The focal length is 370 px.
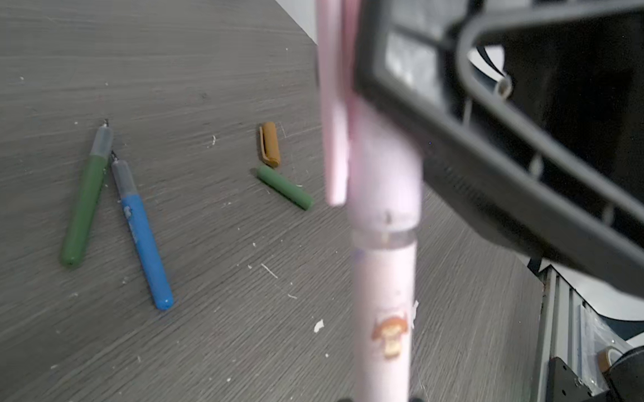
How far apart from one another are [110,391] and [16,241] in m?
0.097

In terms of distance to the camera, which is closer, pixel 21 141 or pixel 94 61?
pixel 21 141

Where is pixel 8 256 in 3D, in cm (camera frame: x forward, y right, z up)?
(22.8, -16.7, -2.9)

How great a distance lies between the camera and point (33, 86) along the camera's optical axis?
31.0 cm

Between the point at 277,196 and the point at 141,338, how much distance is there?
170mm

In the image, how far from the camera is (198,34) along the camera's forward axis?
1.583ft

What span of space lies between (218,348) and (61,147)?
0.173 m

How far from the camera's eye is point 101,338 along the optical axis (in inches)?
8.78

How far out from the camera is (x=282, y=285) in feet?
1.004

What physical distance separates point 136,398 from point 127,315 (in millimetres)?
46

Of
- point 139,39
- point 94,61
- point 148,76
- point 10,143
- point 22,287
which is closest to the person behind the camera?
point 22,287

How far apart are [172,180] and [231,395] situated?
16.4 cm

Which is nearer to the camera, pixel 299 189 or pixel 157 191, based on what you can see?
pixel 157 191

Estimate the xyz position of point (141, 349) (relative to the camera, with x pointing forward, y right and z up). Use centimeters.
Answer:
(22.9, -10.1, -8.0)

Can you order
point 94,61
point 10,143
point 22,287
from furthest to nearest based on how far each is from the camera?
point 94,61, point 10,143, point 22,287

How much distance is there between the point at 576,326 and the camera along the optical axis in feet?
1.695

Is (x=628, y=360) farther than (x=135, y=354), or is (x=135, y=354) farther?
(x=628, y=360)

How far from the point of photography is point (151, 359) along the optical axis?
228 mm

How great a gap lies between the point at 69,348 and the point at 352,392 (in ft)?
0.578

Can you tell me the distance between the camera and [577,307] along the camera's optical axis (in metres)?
0.560

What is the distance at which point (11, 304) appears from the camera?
0.215m

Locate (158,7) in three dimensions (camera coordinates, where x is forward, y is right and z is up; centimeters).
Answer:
(47.4, -18.7, 21.2)

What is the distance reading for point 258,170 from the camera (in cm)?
37.8
